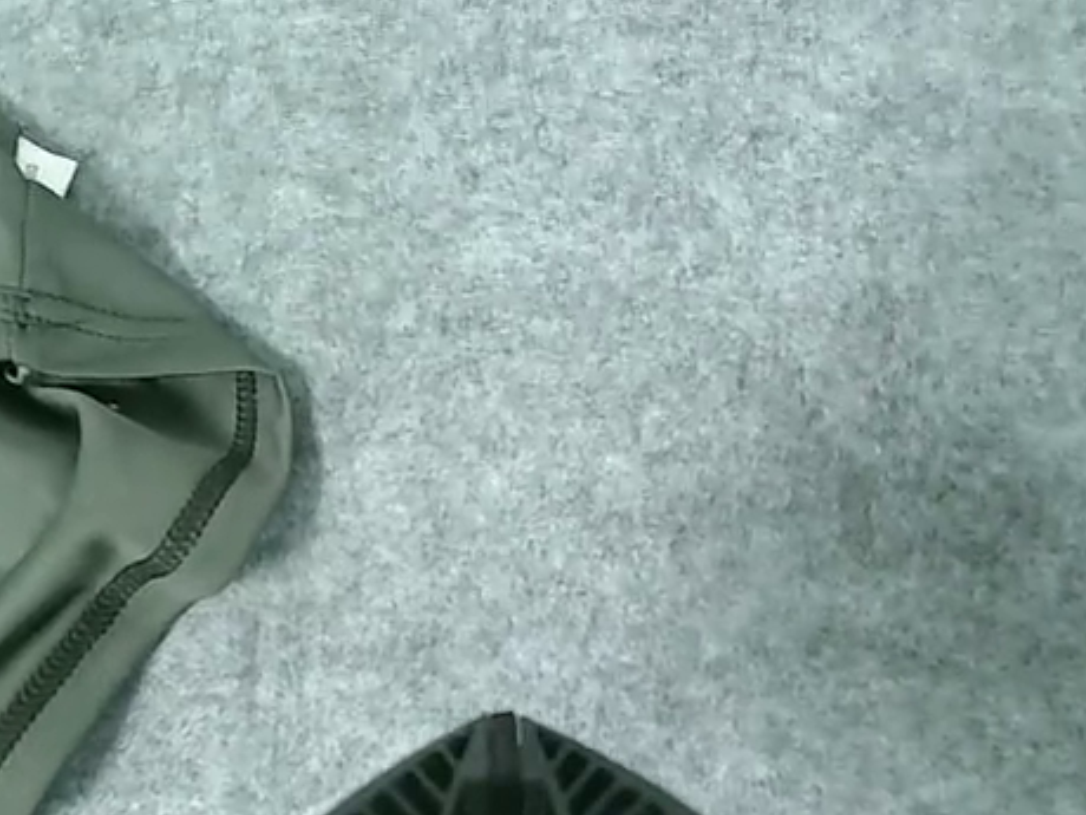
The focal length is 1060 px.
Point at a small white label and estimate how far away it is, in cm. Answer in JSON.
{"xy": [48, 168], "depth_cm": 27.6}
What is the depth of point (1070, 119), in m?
0.252
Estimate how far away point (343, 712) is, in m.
0.254
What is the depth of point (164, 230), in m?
0.275
